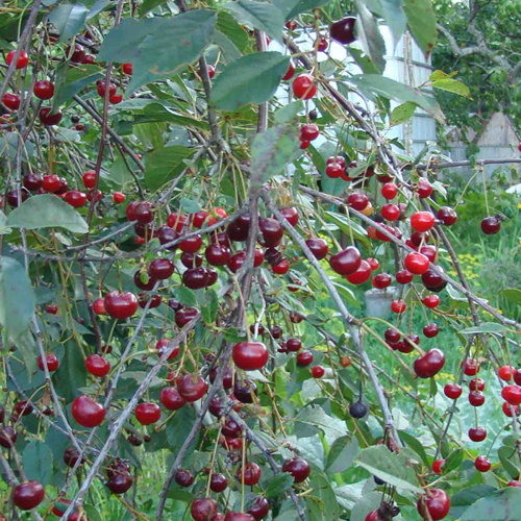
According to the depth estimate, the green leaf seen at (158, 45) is 56.9 centimeters from the camera.
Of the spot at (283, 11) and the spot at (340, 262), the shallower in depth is the spot at (283, 11).
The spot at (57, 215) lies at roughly 63.0 centimeters from the camera.
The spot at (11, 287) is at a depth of 60.2 centimeters.
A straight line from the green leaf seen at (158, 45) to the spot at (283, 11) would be 7.5 centimeters long.
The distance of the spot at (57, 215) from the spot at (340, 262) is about 19.5 centimeters.
